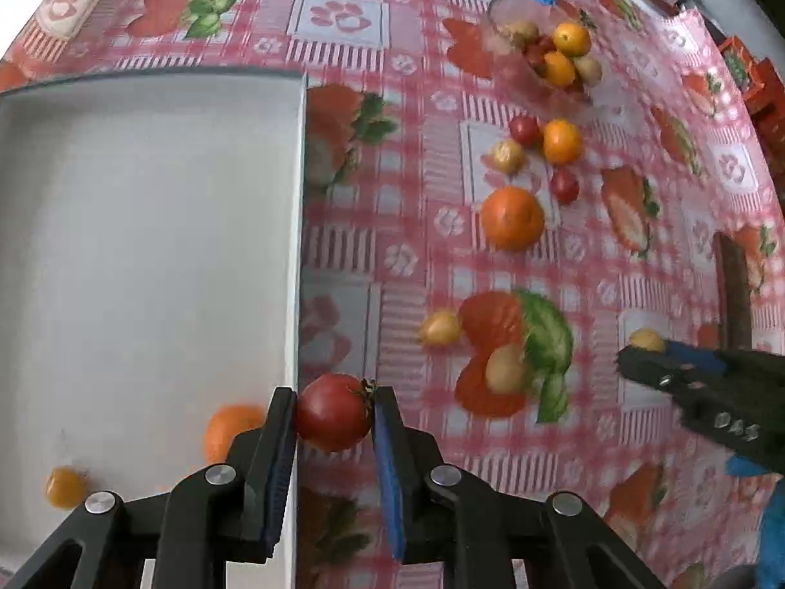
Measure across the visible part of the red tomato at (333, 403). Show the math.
Actual size: about 2.6 cm
Edge pixels: (332, 453), (335, 373)
Apparent size = sqrt((335 - 332)^2 + (453 - 373)^2) = 80 px
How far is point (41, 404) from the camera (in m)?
0.175
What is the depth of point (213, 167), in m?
0.218
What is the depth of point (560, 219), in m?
0.249
